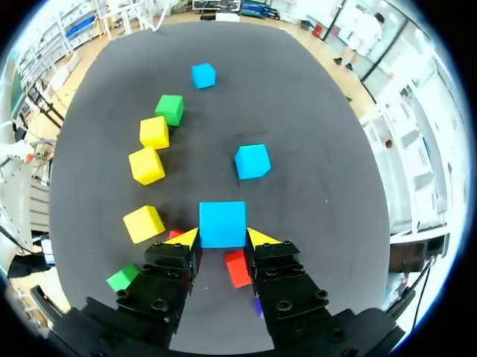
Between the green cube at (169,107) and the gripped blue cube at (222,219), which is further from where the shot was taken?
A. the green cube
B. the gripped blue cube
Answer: A.
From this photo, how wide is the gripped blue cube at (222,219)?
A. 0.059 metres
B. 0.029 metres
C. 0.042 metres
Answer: B.
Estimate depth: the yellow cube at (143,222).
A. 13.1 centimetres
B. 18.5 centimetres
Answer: A.
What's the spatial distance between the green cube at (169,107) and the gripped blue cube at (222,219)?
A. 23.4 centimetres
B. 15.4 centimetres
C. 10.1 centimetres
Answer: B.
